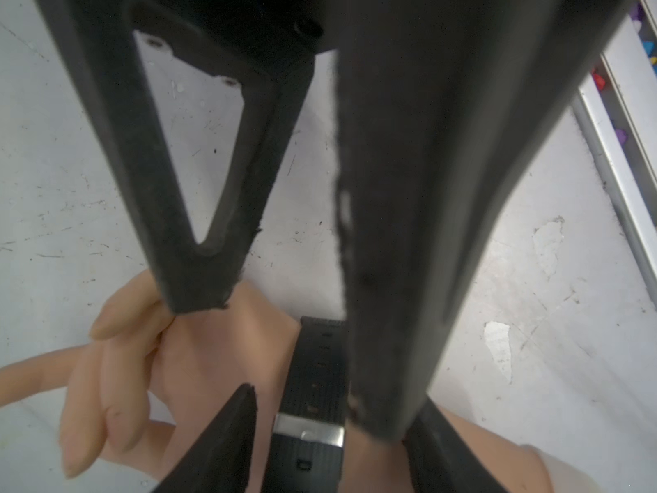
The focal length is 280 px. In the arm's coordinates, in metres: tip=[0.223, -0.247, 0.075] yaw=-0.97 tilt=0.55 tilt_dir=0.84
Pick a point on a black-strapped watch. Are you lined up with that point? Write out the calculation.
Black-strapped watch: pixel (307, 440)
Spot straight below the gripper: (332, 399)
Error right in the image ≈ -0.007 m
Error up in the image ≈ -0.006 m
Image right, in the arm's axes = (cos(yaw), sin(yaw)) = (cos(-0.97), sin(-0.97)) = (0.565, -0.825)
Image up, in the arm's axes = (-sin(yaw), cos(yaw)) = (0.825, 0.565)
Move = error right · image right + error up · image up = -0.007 · (0.565, -0.825) + (-0.006) · (0.825, 0.565) = (-0.009, 0.002) m
New position = tip + move = (0.223, -0.247) + (-0.009, 0.002) = (0.214, -0.245) m
Distance to move = √((-0.009)² + 0.002²) = 0.009 m
Lined up (within 0.02 m)? 0.009 < 0.02, so yes
